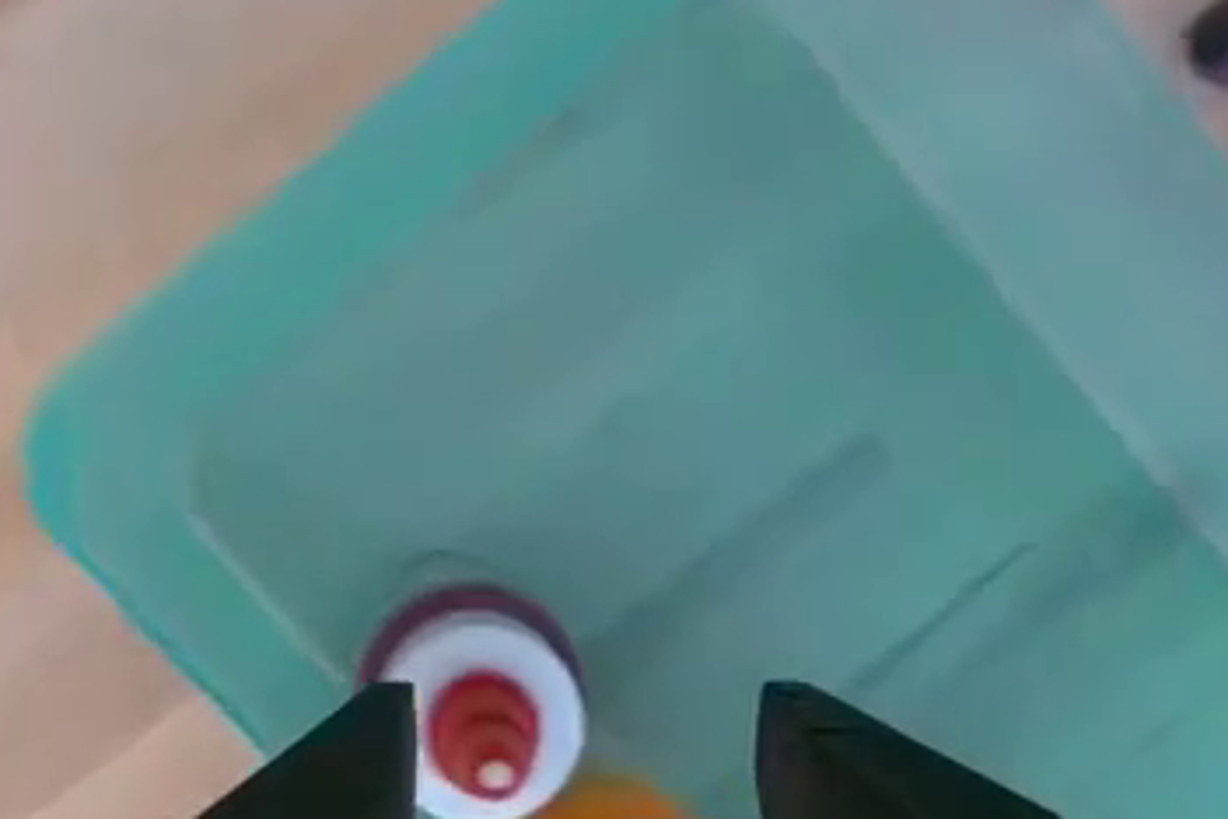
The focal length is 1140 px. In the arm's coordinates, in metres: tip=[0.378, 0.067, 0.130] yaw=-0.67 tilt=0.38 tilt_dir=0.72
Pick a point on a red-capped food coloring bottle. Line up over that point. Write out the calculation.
Red-capped food coloring bottle: at (474, 642)
Going straight down, the gripper lands at: (558, 700)
Gap right in the picture ≈ -0.011 m
Gap up in the picture ≈ 0.008 m
Picture right, in the arm's axes = (cos(yaw), sin(yaw)) = (cos(-0.67), sin(-0.67)) = (0.784, -0.621)
Picture up, in the arm's axes = (-sin(yaw), cos(yaw)) = (0.621, 0.784)
Move = gap right × picture right + gap up × picture up = -0.011 × (0.784, -0.621) + 0.008 × (0.621, 0.784) = (-0.004, 0.013) m
Goal = tip + move = (0.378, 0.067) + (-0.004, 0.013) = (0.374, 0.080) m
Length of the move = √((-0.004)² + 0.013²) = 0.014 m
Lined up before moving (within 0.02 m)? 0.014 < 0.02, so yes
